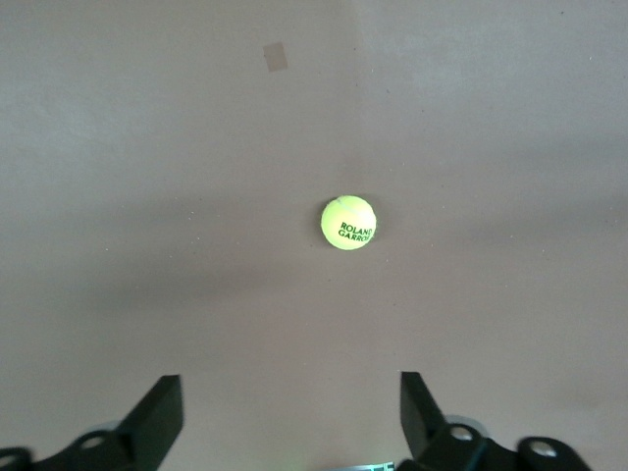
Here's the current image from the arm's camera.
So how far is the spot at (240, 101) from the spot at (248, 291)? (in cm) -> Around 25.7 cm, point to point.
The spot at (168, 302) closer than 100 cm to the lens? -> Yes
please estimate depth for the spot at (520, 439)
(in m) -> Roughly 0.629 m.
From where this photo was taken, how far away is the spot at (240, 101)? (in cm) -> Around 47.1 cm.
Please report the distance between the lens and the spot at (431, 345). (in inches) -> It's roughly 22.7 in from the lens.
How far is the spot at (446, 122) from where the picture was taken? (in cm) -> That's 48.5 cm.
